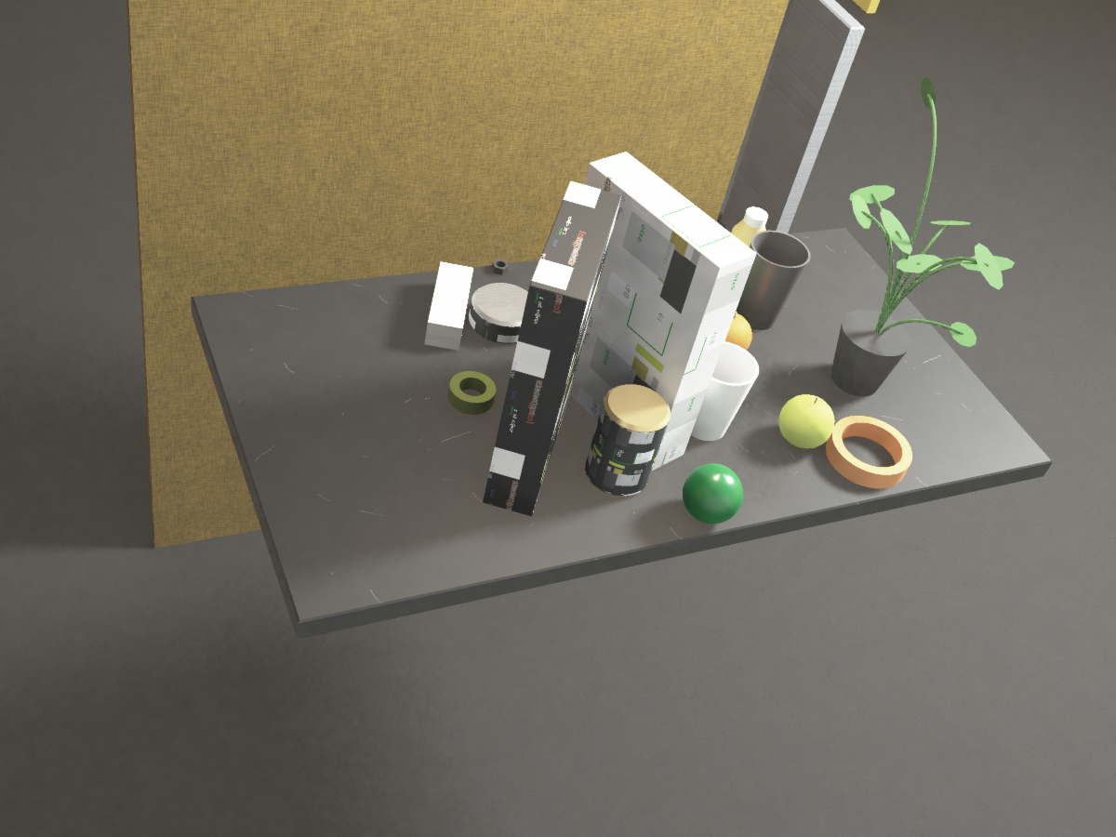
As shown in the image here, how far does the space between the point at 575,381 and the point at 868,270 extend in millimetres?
573

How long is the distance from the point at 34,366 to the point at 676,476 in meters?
1.63

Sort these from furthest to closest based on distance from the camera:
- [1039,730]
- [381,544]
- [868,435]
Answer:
[1039,730], [868,435], [381,544]

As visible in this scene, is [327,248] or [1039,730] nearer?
[327,248]

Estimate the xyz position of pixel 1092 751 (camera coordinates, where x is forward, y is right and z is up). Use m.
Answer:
(2.349, 0.991, -0.618)

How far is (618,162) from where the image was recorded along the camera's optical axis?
4.470 feet

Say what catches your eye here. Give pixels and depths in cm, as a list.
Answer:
- box (550, 346): 121.1 cm

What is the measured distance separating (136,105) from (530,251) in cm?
70.2

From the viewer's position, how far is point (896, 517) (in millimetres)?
2705

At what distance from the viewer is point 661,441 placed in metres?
1.38

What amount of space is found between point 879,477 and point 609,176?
0.48m

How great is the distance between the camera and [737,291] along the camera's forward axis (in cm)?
131.2

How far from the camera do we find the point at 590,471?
1416 mm

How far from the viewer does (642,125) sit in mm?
2037

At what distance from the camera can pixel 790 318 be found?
172.1 cm

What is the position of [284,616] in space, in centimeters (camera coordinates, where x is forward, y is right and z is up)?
(223.1, -48.3, -34.8)

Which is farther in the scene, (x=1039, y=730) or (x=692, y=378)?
(x=1039, y=730)

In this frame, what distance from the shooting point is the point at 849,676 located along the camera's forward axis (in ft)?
7.78
